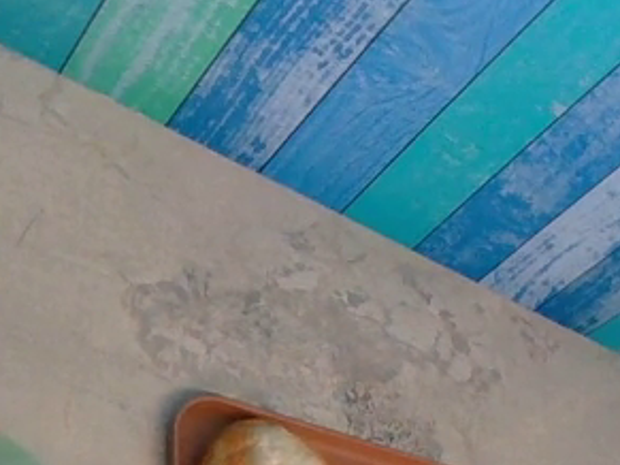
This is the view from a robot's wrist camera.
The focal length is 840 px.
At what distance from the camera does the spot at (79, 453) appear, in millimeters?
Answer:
427 millimeters.
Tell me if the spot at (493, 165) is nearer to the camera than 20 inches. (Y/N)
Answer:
N.
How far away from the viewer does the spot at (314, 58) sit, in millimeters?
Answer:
671 millimeters.
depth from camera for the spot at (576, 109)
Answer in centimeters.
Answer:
74.4 centimeters.
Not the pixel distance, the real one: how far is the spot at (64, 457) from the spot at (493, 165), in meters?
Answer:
0.493 meters.
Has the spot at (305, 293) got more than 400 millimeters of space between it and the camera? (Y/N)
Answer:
Y.
